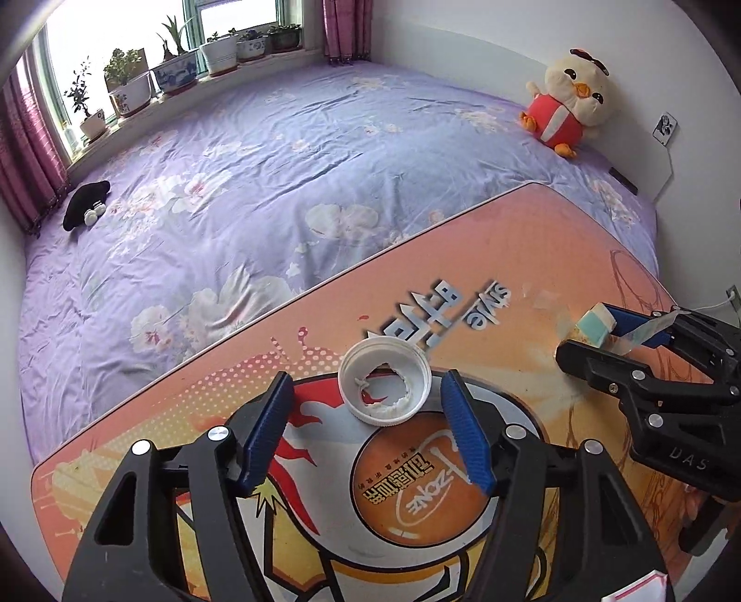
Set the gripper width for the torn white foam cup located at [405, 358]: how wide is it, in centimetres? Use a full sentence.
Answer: Measured across, the torn white foam cup located at [405, 358] comes to 4.0 centimetres.
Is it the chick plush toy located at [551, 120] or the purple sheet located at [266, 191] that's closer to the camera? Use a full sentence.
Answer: Depth-wise, of the chick plush toy located at [551, 120] and the purple sheet located at [266, 191], the nearer is the purple sheet.
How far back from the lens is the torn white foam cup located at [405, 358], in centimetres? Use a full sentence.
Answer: In camera coordinates, the torn white foam cup located at [405, 358] has a depth of 12.6 centimetres.
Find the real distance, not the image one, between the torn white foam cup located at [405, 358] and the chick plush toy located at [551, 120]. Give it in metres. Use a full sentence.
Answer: Going straight from the torn white foam cup located at [405, 358] to the chick plush toy located at [551, 120] covers 1.142 metres.
